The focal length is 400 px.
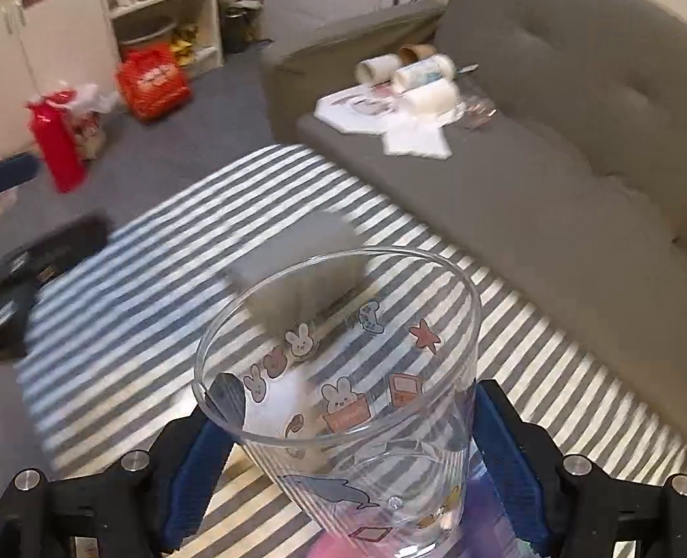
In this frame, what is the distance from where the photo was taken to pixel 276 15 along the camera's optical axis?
1641mm

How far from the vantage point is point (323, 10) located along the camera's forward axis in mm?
1409

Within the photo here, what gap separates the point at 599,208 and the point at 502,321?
599 millimetres

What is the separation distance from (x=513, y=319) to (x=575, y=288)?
1.237 ft

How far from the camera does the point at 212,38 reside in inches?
60.63

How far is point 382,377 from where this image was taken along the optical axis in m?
0.15

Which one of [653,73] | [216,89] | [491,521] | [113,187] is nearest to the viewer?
[491,521]

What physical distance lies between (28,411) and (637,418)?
542 mm

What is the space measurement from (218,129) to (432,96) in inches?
32.04

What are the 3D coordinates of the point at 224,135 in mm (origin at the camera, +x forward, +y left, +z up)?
(1304, 421, 499)

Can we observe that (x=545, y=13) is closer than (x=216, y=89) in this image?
Yes

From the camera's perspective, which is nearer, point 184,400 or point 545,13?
point 184,400

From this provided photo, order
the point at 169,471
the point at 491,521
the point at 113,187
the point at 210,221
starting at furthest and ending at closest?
1. the point at 113,187
2. the point at 210,221
3. the point at 491,521
4. the point at 169,471

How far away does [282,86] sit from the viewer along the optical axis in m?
0.82

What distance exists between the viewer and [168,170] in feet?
3.89

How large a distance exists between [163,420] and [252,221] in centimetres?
21.0

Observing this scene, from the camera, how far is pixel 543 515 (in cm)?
6.1

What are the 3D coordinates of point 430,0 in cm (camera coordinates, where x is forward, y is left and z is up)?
(98.9, -25.6, 84.9)

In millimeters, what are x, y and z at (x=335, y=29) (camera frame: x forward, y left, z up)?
(852, 26, 612)

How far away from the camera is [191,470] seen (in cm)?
7.6

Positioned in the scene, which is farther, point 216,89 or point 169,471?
point 216,89

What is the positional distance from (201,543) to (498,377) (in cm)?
26.0

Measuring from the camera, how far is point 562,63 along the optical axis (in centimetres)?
75.7
